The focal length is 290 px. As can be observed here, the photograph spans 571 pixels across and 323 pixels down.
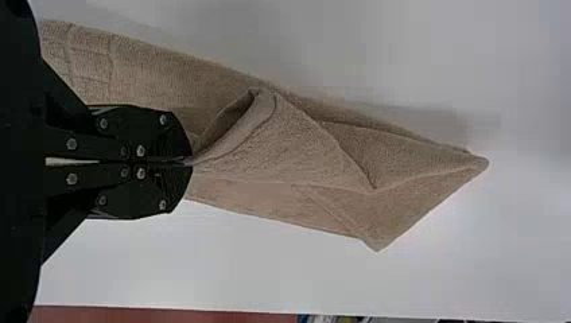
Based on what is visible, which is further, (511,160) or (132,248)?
(132,248)

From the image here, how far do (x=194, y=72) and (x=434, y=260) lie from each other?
16.93 inches

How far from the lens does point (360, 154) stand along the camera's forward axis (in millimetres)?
300

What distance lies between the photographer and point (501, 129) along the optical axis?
0.317 metres

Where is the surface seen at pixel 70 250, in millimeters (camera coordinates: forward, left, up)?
(396, 300, -124)

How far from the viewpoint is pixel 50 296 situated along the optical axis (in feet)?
1.488

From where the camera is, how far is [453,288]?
0.496 metres

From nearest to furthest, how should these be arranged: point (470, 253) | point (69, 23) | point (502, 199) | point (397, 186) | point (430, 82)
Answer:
point (69, 23) < point (430, 82) < point (397, 186) < point (502, 199) < point (470, 253)

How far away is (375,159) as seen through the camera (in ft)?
0.989

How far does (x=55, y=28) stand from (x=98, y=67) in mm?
38

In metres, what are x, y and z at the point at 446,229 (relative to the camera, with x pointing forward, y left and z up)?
(0.408, -0.220, -0.097)

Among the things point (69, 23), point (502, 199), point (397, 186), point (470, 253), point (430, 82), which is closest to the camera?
point (69, 23)

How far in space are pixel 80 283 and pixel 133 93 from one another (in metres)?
0.347

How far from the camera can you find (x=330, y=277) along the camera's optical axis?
460 millimetres

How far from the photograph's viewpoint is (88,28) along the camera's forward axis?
0.784ft

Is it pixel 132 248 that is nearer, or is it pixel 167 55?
pixel 167 55

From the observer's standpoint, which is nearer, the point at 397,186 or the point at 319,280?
the point at 397,186

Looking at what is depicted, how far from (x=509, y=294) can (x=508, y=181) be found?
0.290 m

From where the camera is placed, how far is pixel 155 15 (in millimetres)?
238

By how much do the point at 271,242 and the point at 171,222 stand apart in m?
0.134

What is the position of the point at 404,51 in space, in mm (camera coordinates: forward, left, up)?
(264, -104, 99)

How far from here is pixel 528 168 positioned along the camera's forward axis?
35.1 centimetres

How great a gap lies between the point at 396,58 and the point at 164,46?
8.14 inches
